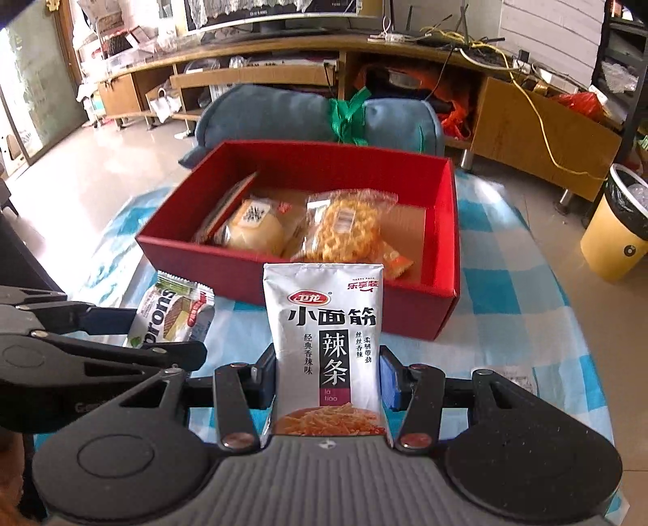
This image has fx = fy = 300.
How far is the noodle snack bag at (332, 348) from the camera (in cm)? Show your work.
Actual span ≈ 4.5 cm
Endpoints: (275, 350), (379, 348)
Span in the image = √((379 - 275)² + (350 - 348)²) = 104 px
Depth = focal length · actual span / span in the image = 300 · 4.5 / 104 = 13.0 cm
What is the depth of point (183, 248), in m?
0.228
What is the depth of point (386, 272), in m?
0.268
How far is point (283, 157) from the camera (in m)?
0.337
